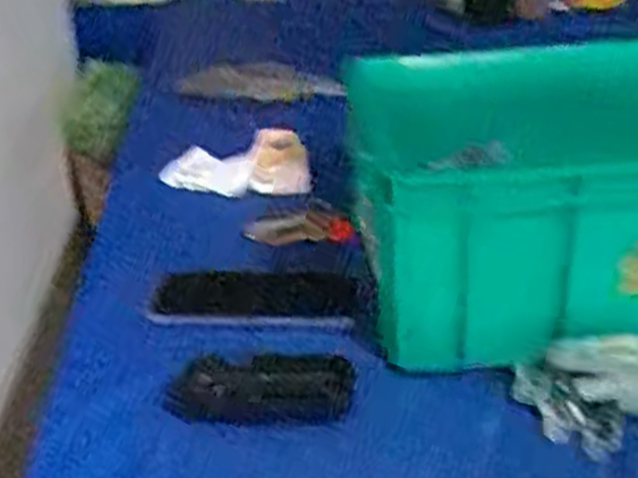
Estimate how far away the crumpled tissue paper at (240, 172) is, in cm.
96.5
